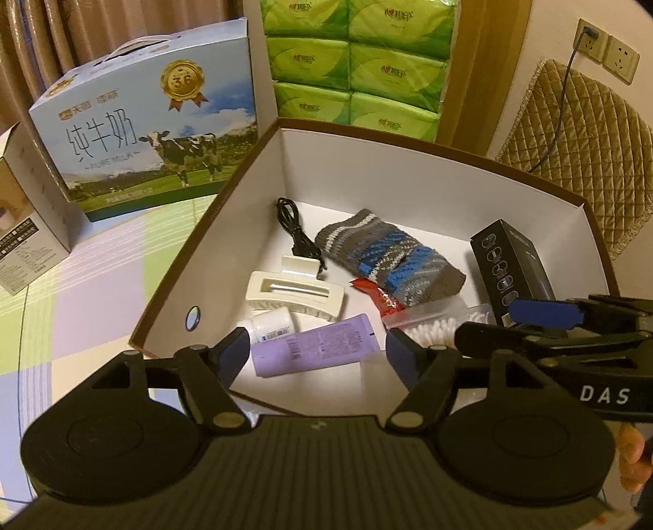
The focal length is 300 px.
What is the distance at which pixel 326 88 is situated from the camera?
15.61 inches

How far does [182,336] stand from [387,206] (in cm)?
24.7

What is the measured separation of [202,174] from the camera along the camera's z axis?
1.142 feet

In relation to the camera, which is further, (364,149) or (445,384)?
(364,149)

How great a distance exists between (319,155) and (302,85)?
0.19 m

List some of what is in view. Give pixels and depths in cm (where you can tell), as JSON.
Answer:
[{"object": "brown-rimmed white box", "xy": [261, 175], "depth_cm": 27.4}, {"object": "purple tube", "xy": [314, 347], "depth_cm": 24.2}, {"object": "milk carton", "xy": [143, 139], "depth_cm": 28.5}, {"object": "black cable", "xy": [296, 232]}, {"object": "swab bag", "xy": [437, 322], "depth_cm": 22.5}]

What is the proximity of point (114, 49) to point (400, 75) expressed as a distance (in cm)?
109.2

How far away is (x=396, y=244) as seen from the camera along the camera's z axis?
284 mm

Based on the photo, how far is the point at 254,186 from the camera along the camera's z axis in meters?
0.27

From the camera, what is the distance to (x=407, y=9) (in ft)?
0.82

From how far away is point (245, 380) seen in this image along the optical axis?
0.796ft

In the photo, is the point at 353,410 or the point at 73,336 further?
the point at 73,336

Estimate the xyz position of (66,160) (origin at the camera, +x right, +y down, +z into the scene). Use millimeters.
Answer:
(-311, -123, 263)

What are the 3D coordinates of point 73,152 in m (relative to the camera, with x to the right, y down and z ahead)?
(-0.296, -0.129, 0.260)

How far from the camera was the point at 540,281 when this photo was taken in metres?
0.23

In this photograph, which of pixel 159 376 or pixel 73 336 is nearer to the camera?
pixel 159 376

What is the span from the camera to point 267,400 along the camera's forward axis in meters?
0.23

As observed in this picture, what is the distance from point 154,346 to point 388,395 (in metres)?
0.19
